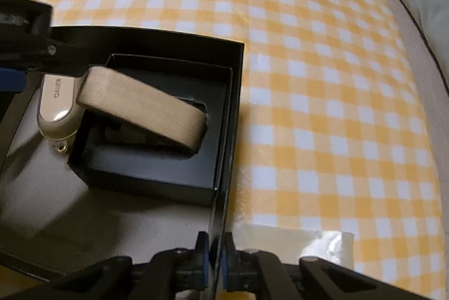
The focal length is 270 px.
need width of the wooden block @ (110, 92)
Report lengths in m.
0.026 m
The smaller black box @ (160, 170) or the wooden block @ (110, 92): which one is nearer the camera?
the wooden block
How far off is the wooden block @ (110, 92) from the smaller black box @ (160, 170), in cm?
5.9 cm
